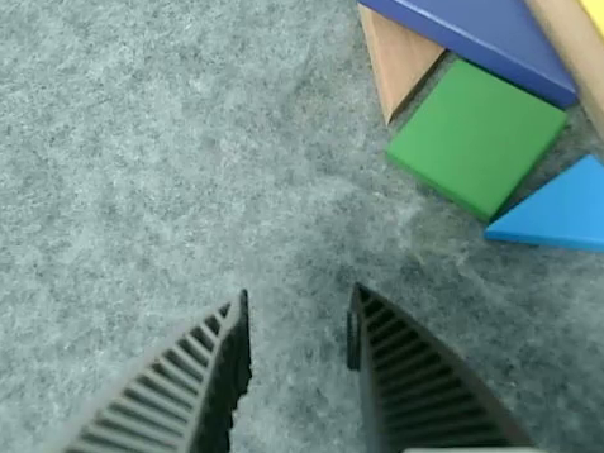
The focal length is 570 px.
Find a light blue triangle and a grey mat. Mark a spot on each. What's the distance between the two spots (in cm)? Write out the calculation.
Light blue triangle: pixel (591, 214), depth ≈ 13.5 cm
Grey mat: pixel (93, 101), depth ≈ 18.6 cm
Difference across the image ≈ 13.9 cm
Depth difference = 18.6 − 13.5 = 5.1 cm
Total distance = √(difference across the image² + depth difference²) = √(13.9² + 5.1²) = 14.8 cm
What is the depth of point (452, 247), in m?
0.149
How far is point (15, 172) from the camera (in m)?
0.184
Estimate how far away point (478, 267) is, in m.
0.145
